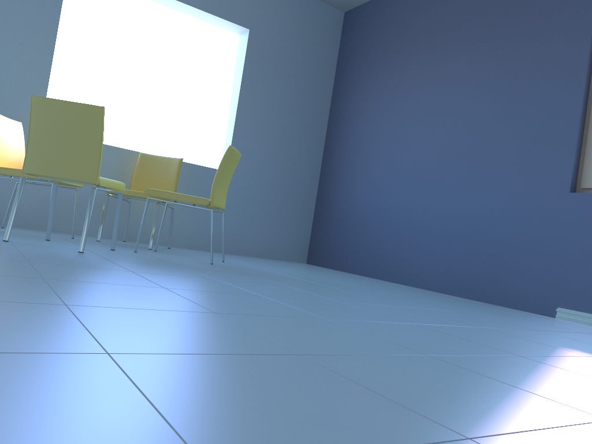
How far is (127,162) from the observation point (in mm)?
3998

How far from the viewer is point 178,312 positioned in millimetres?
1223

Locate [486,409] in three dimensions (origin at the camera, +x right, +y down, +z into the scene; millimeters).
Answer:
(294, 289, 791)

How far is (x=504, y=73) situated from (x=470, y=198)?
849 millimetres

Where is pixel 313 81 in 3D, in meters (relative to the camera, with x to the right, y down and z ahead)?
(0.17, -1.34, 4.90)

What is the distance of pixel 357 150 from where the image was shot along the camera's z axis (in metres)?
4.56

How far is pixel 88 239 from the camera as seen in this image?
3518 millimetres

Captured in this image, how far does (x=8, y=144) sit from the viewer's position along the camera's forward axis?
124 inches

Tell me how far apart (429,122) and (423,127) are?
7 centimetres

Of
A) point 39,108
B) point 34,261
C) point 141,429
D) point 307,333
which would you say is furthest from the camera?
point 39,108

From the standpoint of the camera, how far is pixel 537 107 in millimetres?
3153

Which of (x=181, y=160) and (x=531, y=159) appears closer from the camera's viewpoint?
(x=531, y=159)

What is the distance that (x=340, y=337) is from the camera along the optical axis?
1.21 meters

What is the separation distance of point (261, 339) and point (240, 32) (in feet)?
13.3

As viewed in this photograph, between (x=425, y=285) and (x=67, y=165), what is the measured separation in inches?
97.7

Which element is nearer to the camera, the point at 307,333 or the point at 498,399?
the point at 498,399

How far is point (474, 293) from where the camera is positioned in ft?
10.9

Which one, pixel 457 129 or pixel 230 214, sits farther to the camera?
pixel 230 214

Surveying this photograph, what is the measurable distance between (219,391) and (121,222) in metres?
3.56

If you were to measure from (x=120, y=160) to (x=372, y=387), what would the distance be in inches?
140

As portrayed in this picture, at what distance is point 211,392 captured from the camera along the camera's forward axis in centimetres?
67

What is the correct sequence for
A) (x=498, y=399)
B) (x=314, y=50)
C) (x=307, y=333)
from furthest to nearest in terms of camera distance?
(x=314, y=50), (x=307, y=333), (x=498, y=399)

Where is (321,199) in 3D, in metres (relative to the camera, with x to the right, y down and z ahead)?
(0.25, -0.21, 4.91)
